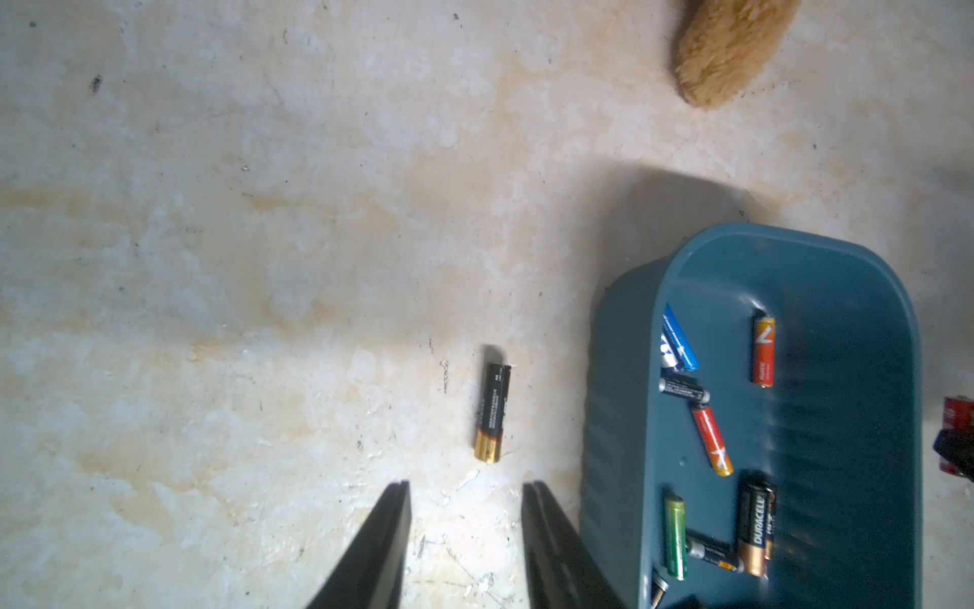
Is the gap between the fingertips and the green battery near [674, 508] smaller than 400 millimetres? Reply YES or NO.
YES
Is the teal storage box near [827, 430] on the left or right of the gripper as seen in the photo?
right
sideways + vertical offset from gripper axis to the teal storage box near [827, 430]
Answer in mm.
right: 217, then down: 70
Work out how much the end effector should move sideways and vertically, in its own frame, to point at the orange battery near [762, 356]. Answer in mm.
right: 192, then down: 42
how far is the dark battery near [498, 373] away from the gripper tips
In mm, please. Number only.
89
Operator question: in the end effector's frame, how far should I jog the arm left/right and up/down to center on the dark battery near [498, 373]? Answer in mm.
right: 13, then down: 24
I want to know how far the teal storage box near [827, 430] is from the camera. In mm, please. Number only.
209
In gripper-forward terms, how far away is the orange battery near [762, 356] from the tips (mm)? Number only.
125
